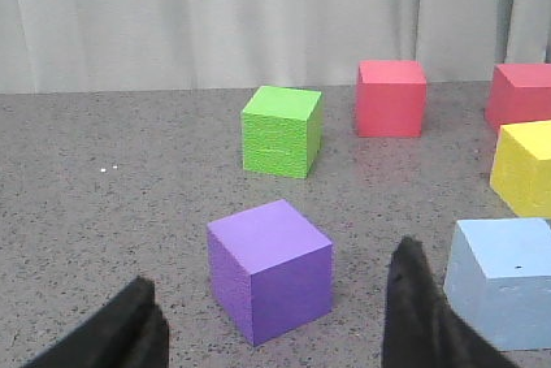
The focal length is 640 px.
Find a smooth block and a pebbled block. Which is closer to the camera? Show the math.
Smooth block: pixel (550, 167), depth ≈ 49.4 cm
Pebbled block: pixel (391, 91), depth ≈ 61.8 cm
Compare the depths: 49.4 < 61.8
Answer: smooth block
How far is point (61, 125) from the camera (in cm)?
66.5
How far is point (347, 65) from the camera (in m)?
0.753
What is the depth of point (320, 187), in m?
0.564
